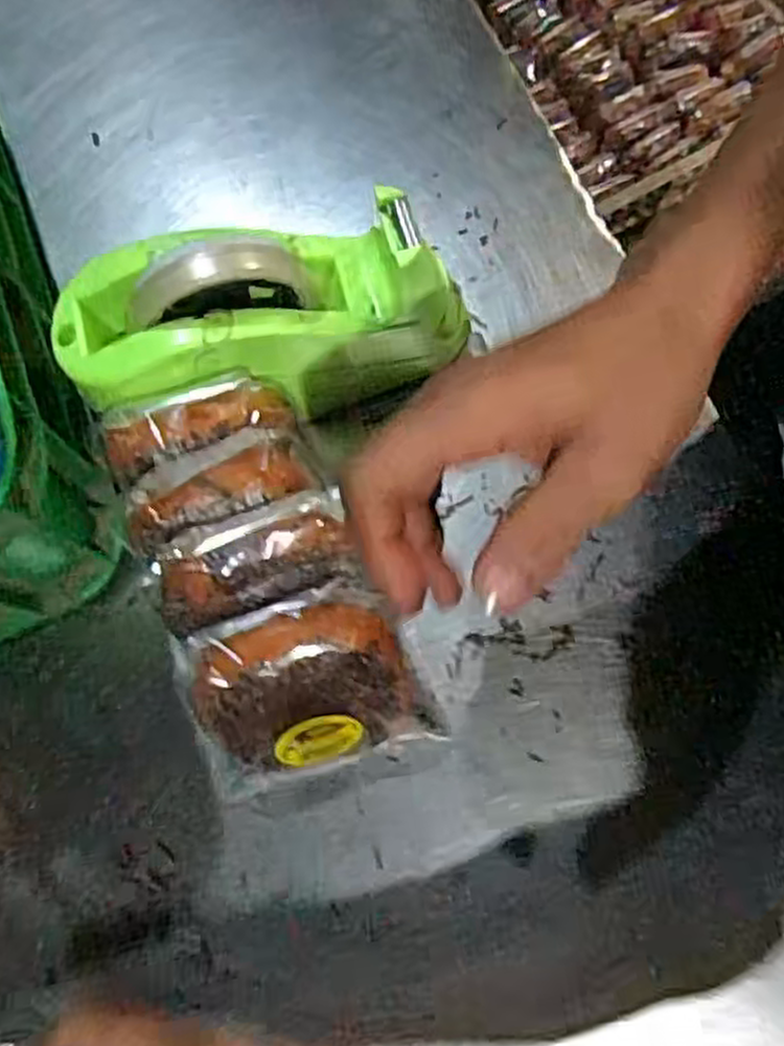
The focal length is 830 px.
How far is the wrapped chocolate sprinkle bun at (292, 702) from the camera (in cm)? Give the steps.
Opposite edges: (198, 731), (409, 653)
Physical size ~ 10.6 cm
Size in the image = sqrt((409 - 198)**2 + (731 - 653)**2) = 225 px
Depth = focal length * physical size / size in the image = 830 * 10.6 / 225 = 39.1 cm
